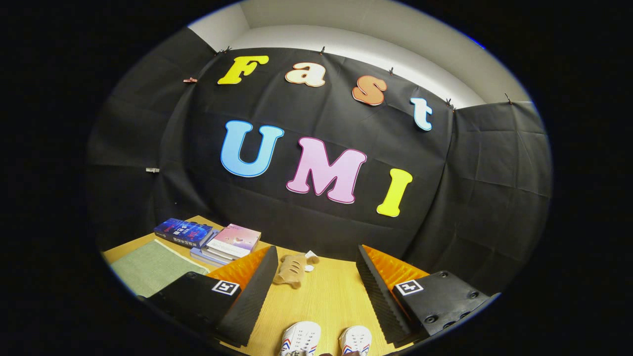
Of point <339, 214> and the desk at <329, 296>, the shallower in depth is the desk at <329, 296>.
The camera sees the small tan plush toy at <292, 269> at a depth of 507 mm.
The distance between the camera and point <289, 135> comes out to 817 mm.
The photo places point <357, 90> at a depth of 826 mm.
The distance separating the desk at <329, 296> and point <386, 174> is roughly 767 mm.
